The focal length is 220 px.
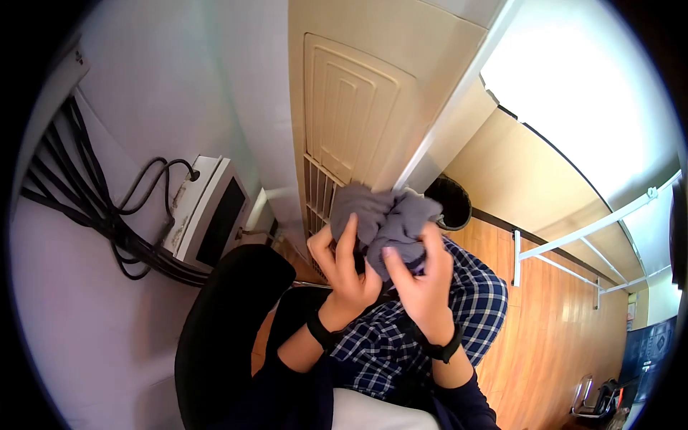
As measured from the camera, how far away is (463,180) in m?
0.971

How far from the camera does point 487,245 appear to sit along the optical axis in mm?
1242

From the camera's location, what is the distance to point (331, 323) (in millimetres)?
286

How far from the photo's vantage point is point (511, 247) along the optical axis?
130.9 cm

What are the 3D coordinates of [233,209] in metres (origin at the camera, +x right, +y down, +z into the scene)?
(-0.251, -0.052, 0.430)

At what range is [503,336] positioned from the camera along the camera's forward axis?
104.5cm

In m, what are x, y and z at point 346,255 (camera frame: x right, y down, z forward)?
(-0.003, 0.020, 0.203)

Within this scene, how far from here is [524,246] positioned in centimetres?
135.6

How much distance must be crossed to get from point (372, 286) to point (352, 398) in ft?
0.528

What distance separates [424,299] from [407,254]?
0.056 meters

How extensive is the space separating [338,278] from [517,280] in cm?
151.3

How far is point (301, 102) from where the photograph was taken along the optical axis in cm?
16.0

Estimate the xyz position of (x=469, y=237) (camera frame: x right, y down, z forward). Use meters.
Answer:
(0.753, 0.026, 1.258)

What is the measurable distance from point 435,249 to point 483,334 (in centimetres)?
26.4

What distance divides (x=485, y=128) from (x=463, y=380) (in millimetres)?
830

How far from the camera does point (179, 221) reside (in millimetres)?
294

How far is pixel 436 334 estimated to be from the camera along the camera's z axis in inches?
8.87
